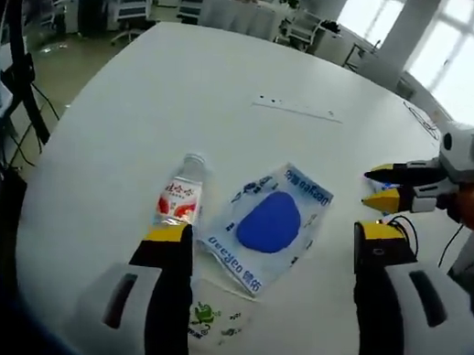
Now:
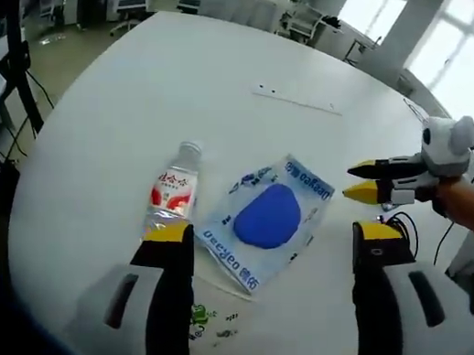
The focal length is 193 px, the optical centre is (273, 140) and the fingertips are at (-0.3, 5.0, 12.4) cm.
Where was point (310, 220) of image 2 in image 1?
[310, 225]
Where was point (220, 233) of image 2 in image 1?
[224, 239]
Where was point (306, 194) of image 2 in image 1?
[305, 200]
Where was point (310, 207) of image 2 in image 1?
[310, 213]
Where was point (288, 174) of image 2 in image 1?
[288, 182]
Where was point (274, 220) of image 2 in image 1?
[274, 226]
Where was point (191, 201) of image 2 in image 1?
[197, 210]
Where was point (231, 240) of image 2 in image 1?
[234, 245]
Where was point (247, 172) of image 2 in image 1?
[249, 181]
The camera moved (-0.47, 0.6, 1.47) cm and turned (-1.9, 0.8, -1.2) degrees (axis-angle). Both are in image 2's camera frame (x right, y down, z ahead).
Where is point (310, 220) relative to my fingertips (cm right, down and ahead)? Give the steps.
Match in image 1: (310, 225)
Lens distortion: small
With the camera's turn undone = (310, 225) rotated by (1.9, -0.8, 1.2) degrees = (305, 218)
Disparity in x = 305 - 310 = -5 px, too small to triangulate
Estimated depth ≈ 27.1 cm
Right of the camera ≈ 5.7 cm
Down from the camera ≈ 12.0 cm
Offset = (right, down, depth) - fingertips = (5.7, 12.0, 27.1) - (-0.3, 5.0, 12.4) = (6.0, 7.0, 14.7) cm
Would the fingertips close on that exact spot? no
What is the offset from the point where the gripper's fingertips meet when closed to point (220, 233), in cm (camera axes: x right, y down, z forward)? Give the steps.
Match in image 1: (224, 239)
Lens distortion: too large to triangulate
Estimated depth ≈ 20.2 cm
Right of the camera ≈ -6.1 cm
Down from the camera ≈ 10.9 cm
Offset = (right, down, depth) - fingertips = (-6.1, 10.9, 20.2) - (-0.3, 5.0, 12.4) = (-5.8, 5.9, 7.8) cm
Would the fingertips close on that exact spot? no
